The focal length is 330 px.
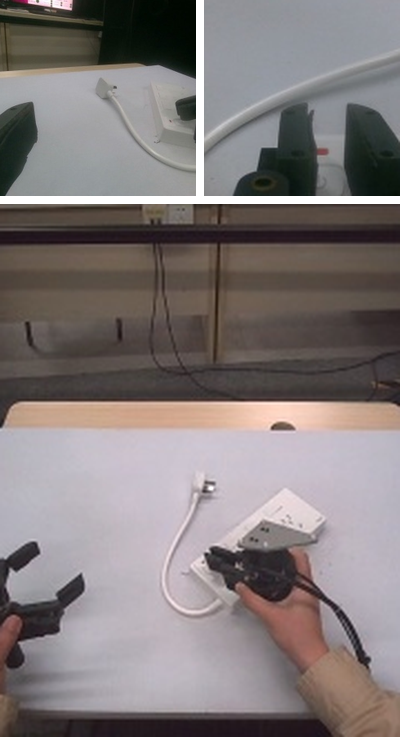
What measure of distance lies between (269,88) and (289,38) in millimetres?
52

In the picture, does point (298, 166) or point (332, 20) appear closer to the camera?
point (298, 166)

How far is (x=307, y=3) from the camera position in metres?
0.262

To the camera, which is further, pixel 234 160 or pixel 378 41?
pixel 378 41

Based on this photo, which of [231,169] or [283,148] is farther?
[231,169]

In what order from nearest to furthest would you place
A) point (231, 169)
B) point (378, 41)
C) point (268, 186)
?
point (268, 186) → point (231, 169) → point (378, 41)

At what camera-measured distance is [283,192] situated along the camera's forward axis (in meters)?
0.068

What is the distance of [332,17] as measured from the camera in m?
0.245

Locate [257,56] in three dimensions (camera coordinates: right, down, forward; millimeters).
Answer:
(-29, -27, 216)

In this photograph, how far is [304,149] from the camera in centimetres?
8.2

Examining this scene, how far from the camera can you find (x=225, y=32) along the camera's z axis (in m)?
0.240

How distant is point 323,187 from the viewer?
0.376 feet

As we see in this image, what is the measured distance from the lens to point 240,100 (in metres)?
0.187

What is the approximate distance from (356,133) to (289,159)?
0.021 meters

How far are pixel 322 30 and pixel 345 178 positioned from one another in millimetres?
139

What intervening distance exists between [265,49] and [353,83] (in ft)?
0.223

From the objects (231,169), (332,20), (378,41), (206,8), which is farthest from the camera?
(206,8)

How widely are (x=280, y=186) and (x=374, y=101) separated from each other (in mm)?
119

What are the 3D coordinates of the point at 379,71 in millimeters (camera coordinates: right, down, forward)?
(46, -15, 196)

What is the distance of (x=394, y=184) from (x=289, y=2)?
0.218m

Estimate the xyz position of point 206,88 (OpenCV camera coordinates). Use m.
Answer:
(-0.057, -0.006, 0.196)

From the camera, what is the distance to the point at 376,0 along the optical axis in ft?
0.848

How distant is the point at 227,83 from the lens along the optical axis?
0.198 metres
